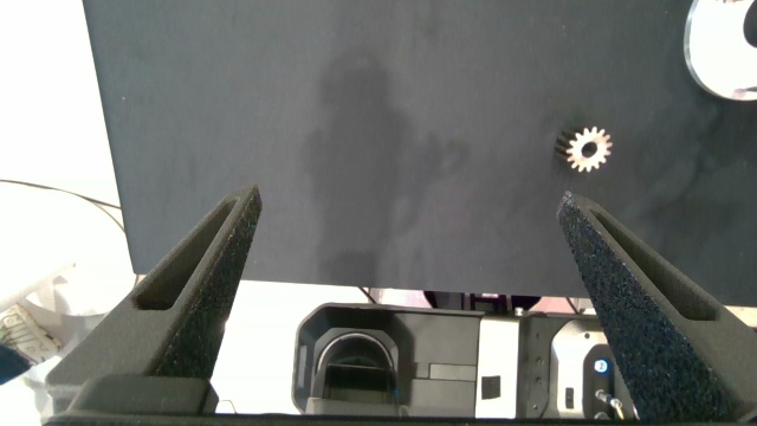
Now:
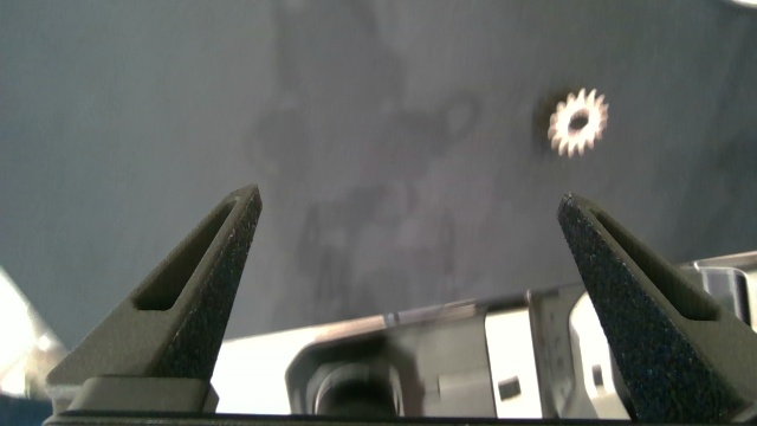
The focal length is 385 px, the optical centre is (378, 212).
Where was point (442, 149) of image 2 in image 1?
[483, 151]
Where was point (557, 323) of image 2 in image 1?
[541, 343]
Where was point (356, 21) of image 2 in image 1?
[445, 41]
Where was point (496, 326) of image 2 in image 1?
[489, 330]
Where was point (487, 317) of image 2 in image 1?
[483, 320]
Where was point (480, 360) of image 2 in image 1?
[470, 358]
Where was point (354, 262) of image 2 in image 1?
[391, 230]
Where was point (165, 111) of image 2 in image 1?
[288, 71]
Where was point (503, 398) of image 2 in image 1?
[483, 398]
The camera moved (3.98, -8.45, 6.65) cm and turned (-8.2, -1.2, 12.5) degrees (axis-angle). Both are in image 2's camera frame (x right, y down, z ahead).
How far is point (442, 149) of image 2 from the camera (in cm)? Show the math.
Same point in image 1: (483, 151)
Lens distortion: small
Without the rotation = (483, 151) rotated by (8.2, 1.2, -12.5) degrees = (473, 69)
Parallax in y = 69 - 149 = -80 px
Pixels from centre = 69 - 212 = -143 px
Depth = (focal length * move down - pixels from centre * move ahead) / parallax = (385 * (-8.45) - (-143) * 6.65) / (-80) = (-3253.25 - (-950.95)) / (-80) = -2302.3 / (-80) = 28.8 cm
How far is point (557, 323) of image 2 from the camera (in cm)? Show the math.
Same point in image 1: (541, 343)
Lens distortion: small
Without the rotation = (541, 343) rotated by (8.2, 1.2, -12.5) degrees = (564, 248)
Parallax in y = 248 - 323 = -75 px
Pixels from centre = 248 - 212 = 36 px
Depth = (focal length * move down - pixels from centre * move ahead) / parallax = (385 * (-8.45) - 36 * 6.65) / (-75) = (-3253.25 - 239.4) / (-75) = -3492.65 / (-75) = 46.6 cm
